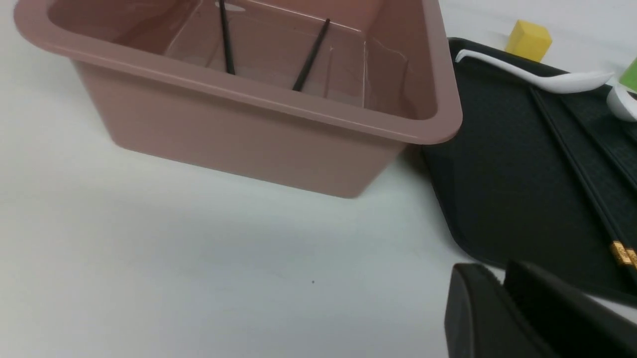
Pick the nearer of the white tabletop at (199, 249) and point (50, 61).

The white tabletop at (199, 249)

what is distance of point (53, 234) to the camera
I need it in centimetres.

23.3 centimetres

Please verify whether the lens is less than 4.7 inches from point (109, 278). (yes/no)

No

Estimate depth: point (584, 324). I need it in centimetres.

8.9 centimetres

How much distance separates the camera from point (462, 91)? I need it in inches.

17.0 inches

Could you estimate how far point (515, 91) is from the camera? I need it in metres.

0.458 metres

